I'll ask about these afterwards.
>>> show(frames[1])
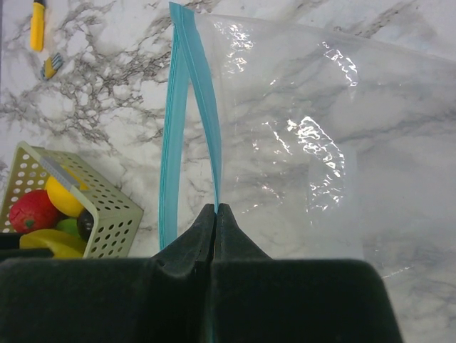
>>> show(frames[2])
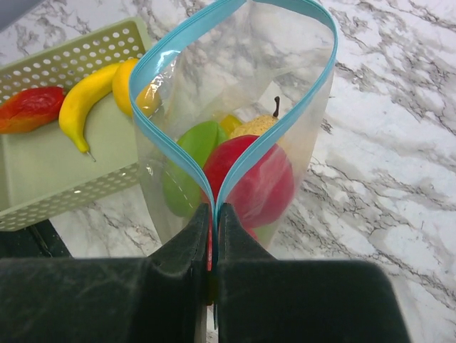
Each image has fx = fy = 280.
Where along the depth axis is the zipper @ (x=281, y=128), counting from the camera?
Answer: 143 mm
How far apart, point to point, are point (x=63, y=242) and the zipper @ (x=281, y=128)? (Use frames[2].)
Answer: 370 mm
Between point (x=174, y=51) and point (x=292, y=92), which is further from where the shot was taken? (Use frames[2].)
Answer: point (x=292, y=92)
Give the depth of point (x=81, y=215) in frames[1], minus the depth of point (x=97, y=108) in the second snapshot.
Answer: -65 mm
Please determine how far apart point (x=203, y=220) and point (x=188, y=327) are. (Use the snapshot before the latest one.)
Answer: 60 mm
